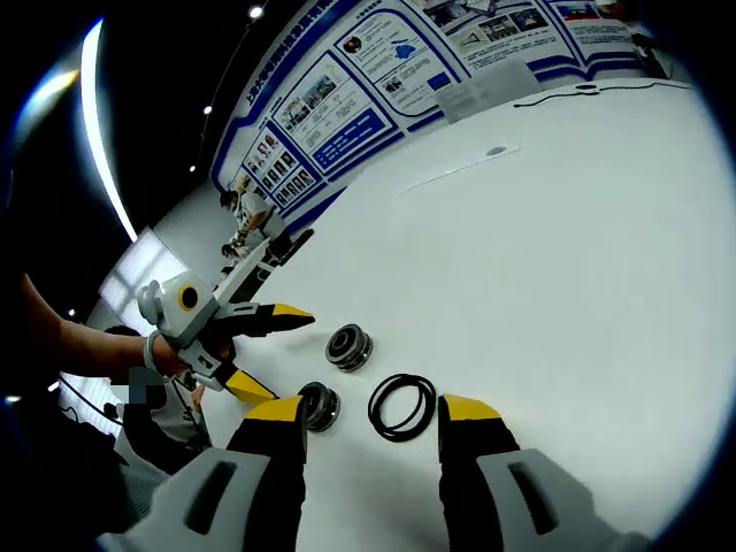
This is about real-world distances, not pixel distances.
Could you work out the distance between the spot at column 317, row 355 and the spot at column 429, row 334?

13.2cm

Is the spot at column 317, row 355 farther from the camera than the spot at column 429, row 334? Answer yes or no.

yes

Check whether the distance from the camera to the spot at column 569, row 185 is below 10cm. Answer yes or no.

no

